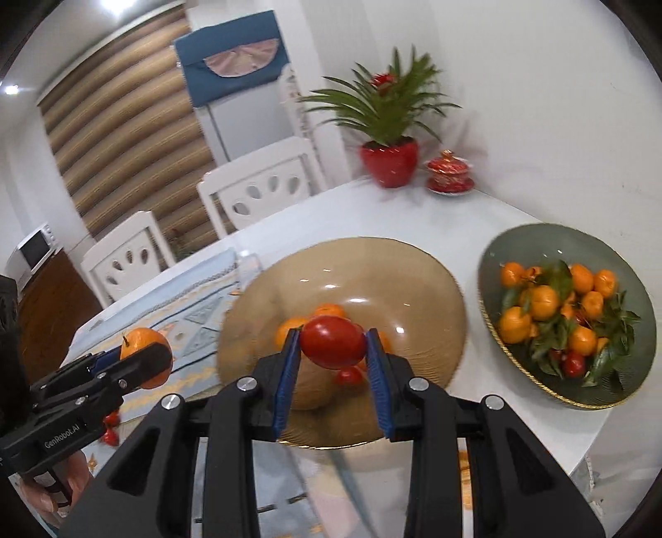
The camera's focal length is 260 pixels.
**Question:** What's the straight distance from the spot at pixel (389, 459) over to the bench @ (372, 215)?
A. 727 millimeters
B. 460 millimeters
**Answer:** B.

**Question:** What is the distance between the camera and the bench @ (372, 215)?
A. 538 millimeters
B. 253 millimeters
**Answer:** A.

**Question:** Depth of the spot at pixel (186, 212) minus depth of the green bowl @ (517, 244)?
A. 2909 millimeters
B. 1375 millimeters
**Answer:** B.

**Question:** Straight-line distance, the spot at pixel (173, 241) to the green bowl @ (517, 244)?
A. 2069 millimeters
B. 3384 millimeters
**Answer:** A.

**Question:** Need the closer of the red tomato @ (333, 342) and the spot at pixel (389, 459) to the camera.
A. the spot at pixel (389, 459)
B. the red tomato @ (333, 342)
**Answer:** B.

